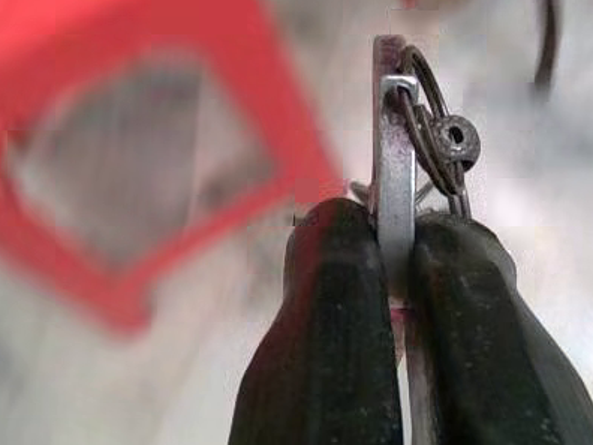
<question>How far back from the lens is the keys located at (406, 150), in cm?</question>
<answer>Roughly 9.0 centimeters</answer>
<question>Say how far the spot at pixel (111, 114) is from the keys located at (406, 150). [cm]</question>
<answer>Roughly 85.0 centimeters</answer>
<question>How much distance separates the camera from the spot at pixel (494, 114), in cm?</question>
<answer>Roughly 77.5 centimeters</answer>
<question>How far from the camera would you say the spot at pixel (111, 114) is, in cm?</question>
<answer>Roughly 88.0 centimeters</answer>
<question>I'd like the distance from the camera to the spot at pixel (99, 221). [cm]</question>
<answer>Roughly 84.6 centimeters</answer>
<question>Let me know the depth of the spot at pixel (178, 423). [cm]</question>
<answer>Roughly 71.7 centimeters</answer>
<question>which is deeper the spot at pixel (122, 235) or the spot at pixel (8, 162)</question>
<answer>The spot at pixel (122, 235)</answer>
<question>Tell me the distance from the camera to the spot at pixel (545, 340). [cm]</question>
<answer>Roughly 6.5 centimeters</answer>
